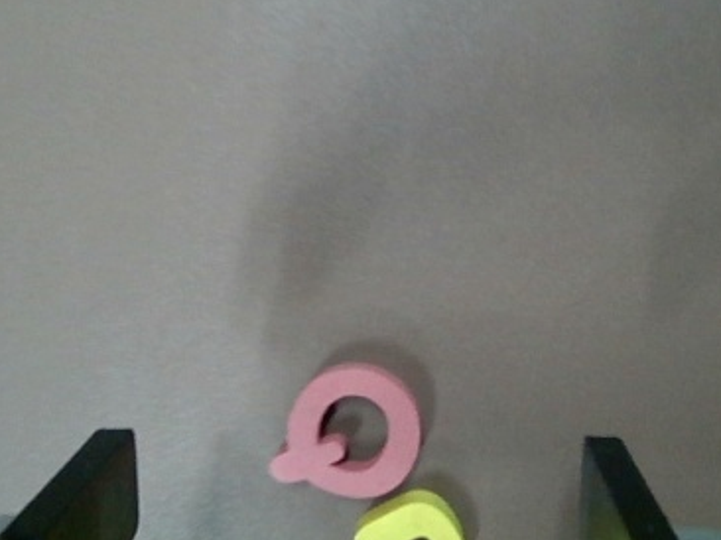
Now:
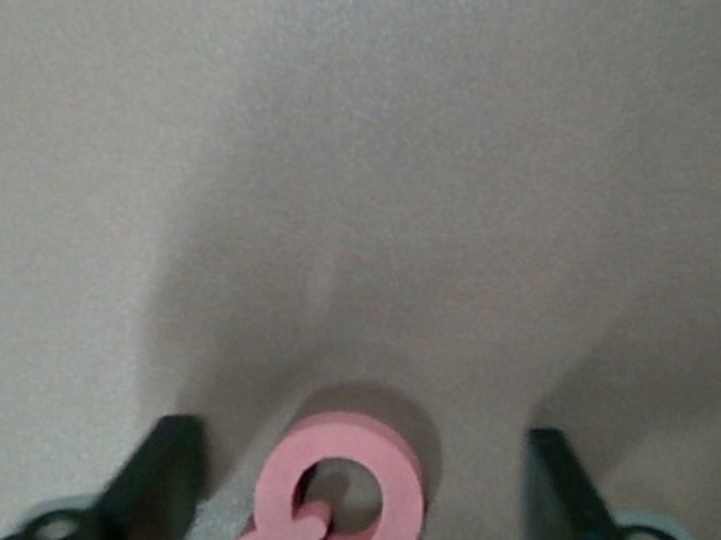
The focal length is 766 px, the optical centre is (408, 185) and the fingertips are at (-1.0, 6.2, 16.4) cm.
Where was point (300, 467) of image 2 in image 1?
[326, 402]
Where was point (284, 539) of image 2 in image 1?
[310, 459]
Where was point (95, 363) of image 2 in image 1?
[164, 320]
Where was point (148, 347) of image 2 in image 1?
[208, 306]
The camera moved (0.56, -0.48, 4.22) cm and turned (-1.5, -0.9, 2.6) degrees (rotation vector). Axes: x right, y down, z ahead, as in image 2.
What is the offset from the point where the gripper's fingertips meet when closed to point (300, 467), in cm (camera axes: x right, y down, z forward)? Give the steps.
Same point in image 1: (326, 402)
Lens distortion: small
Without the rotation = (326, 402) rotated by (1.5, 0.9, -2.6) degrees = (348, 383)
Disparity in y = 383 - 467 = -84 px
Pixels from centre = 383 - 185 = 198 px
Depth = (focal length * move down - pixels from centre * move ahead) / disparity = (766 * (-0.48) - 198 * 4.22) / (-84) = (-367.68 - 835.56) / (-84) = -1203.24 / (-84) = 14.3 cm
Right of the camera = (x - centre x) * depth / focal length = (300 - 408) * 14.3 / 766 = -2.0 cm
Down from the camera = (y - centre y) * depth / focal length = (467 - 185) * 14.3 / 766 = 5.3 cm
From the fingertips = (right, down, depth) - fingertips = (-2.0, 5.3, 14.3) - (-1.0, 6.2, 16.4) = (-1.0, -0.9, -2.1) cm
Between the fingers? maybe
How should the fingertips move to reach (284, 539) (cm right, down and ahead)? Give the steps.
Same point in image 1: (310, 459)
Lens distortion: small
Without the rotation = (310, 459) rotated by (1.5, 0.9, -2.6) degrees = (335, 440)
Disparity in y = 440 - 539 = -99 px
Pixels from centre = 440 - 185 = 255 px
Depth = (focal length * move down - pixels from centre * move ahead) / disparity = (766 * (-0.48) - 255 * 4.22) / (-99) = (-367.68 - 1076.1) / (-99) = -1443.78 / (-99) = 14.6 cm
Right of the camera = (x - centre x) * depth / focal length = (284 - 408) * 14.6 / 766 = -2.4 cm
Down from the camera = (y - centre y) * depth / focal length = (539 - 185) * 14.6 / 766 = 6.7 cm
From the fingertips = (right, down, depth) - fingertips = (-2.4, 6.7, 14.6) - (-1.0, 6.2, 16.4) = (-1.4, 0.5, -1.8) cm
Between the fingers? yes
